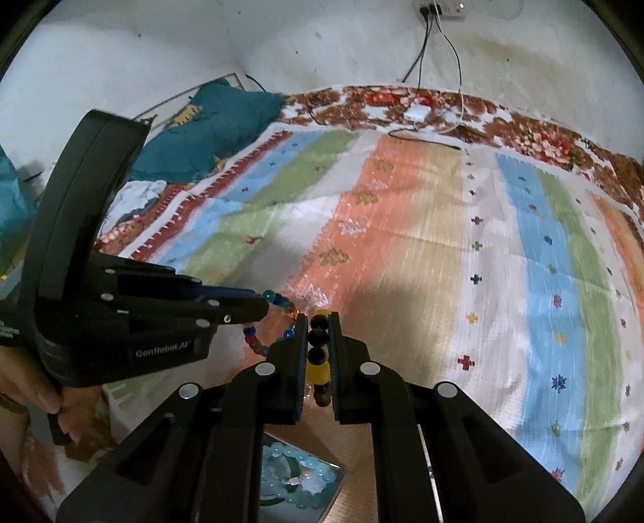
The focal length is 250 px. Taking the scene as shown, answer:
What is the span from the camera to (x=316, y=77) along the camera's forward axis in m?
0.860

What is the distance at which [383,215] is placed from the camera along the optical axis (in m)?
0.375

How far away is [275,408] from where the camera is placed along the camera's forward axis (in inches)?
2.56

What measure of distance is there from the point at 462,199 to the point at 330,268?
0.911 feet

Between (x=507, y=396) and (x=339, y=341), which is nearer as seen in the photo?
(x=339, y=341)

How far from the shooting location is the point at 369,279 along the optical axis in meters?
0.295

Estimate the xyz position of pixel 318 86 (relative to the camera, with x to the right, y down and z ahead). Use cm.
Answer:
(-1.0, -78.5, 89.0)

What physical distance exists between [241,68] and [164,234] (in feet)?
3.414

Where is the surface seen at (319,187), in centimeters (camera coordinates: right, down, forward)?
(-0.3, -14.3, 45.0)

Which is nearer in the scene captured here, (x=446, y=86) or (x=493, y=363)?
(x=493, y=363)

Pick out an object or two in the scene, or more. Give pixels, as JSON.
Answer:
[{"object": "box", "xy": [306, 483]}, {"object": "multicoloured bracelet", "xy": [278, 318]}]

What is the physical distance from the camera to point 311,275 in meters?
0.314

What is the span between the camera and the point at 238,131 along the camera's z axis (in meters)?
0.669

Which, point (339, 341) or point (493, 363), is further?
point (493, 363)

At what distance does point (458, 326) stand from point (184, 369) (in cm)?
31.4

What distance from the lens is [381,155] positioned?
1.661 feet

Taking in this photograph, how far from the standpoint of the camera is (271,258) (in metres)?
0.346

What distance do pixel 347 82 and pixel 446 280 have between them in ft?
3.141
